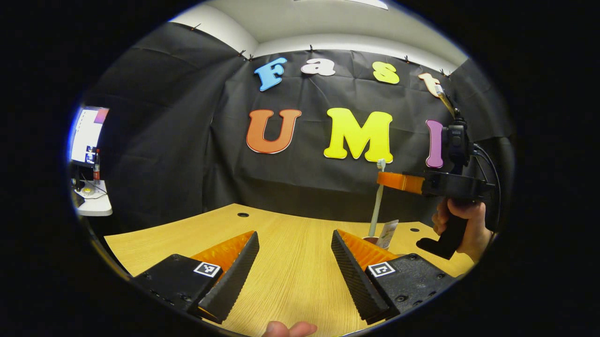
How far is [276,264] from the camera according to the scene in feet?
0.926

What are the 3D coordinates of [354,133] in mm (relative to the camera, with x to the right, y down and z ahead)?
(267, -211, 663)

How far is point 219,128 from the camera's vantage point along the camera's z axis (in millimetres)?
696

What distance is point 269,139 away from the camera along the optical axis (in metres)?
0.729

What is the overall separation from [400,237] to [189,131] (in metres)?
1.077

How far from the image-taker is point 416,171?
59.2 centimetres

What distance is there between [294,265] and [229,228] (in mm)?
263

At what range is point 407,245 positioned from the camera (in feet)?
1.210

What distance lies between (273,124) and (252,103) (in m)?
0.217

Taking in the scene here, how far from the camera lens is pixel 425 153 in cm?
57.6

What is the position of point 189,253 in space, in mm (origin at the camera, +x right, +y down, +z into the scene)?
(-249, 214, 224)

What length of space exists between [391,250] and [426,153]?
0.591 metres

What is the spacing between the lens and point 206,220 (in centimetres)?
43.8

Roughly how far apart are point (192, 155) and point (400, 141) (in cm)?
103.8

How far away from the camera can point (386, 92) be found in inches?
24.38

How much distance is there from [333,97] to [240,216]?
0.792 meters

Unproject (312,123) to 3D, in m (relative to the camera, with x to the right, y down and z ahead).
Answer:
(0.070, -0.273, 0.704)

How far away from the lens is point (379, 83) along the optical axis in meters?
0.623
